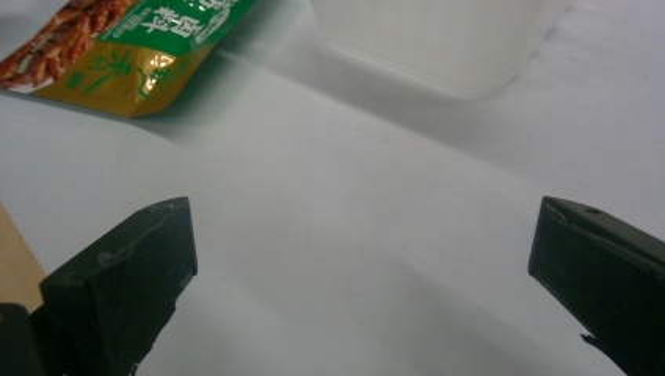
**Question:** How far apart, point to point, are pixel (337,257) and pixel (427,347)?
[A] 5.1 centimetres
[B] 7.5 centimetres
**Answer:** A

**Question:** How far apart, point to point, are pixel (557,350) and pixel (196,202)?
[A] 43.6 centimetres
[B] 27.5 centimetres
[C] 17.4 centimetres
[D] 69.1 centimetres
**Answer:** C

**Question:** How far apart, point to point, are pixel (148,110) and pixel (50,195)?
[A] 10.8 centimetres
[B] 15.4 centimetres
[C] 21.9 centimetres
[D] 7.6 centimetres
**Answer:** D

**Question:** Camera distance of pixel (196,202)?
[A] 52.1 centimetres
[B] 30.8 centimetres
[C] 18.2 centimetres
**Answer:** C

